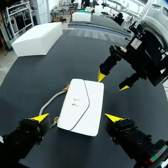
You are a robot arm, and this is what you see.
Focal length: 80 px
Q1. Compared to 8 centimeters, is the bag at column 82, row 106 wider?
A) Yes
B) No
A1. A

